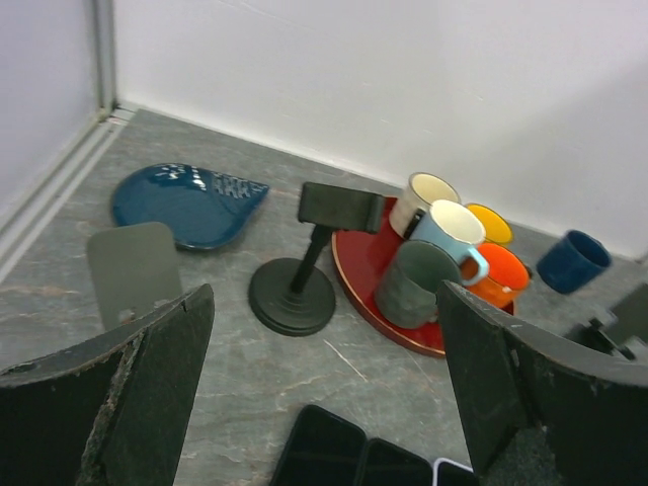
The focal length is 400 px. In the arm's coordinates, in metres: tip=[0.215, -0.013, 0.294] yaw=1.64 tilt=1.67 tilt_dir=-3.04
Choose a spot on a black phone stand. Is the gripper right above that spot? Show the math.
Black phone stand: at (291, 294)
Where the gripper would land: below the picture
Gap right in the picture ≈ 0.045 m
Gap up in the picture ≈ 0.213 m
Picture right, in the arm's axes = (cos(yaw), sin(yaw)) = (cos(1.64), sin(1.64)) = (-0.069, 0.998)
Picture up, in the arm's axes = (-sin(yaw), cos(yaw)) = (-0.998, -0.069)
Move = gap right × picture right + gap up × picture up = 0.045 × (-0.069, 0.998) + 0.213 × (-0.998, -0.069) = (-0.216, 0.030) m
Target = tip + move = (0.215, -0.013) + (-0.216, 0.030) = (-0.001, 0.017) m
Distance to move = √((-0.216)² + 0.030²) = 0.218 m
Lined up (within 0.02 m)? 0.218 ≥ 0.02, so no
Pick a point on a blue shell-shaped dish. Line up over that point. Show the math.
Blue shell-shaped dish: at (206, 207)
Where the gripper would land: below the picture
Gap right in the picture ≈ -0.084 m
Gap up in the picture ≈ 0.335 m
Picture right, in the arm's axes = (cos(yaw), sin(yaw)) = (cos(1.64), sin(1.64)) = (-0.069, 0.998)
Picture up, in the arm's axes = (-sin(yaw), cos(yaw)) = (-0.998, -0.069)
Move = gap right × picture right + gap up × picture up = -0.084 × (-0.069, 0.998) + 0.335 × (-0.998, -0.069) = (-0.329, -0.107) m
Target = tip + move = (0.215, -0.013) + (-0.329, -0.107) = (-0.114, -0.120) m
Distance to move = √((-0.329)² + (-0.107)²) = 0.346 m
Lined up before the move (within 0.02 m)? 0.346 ≥ 0.02, so no
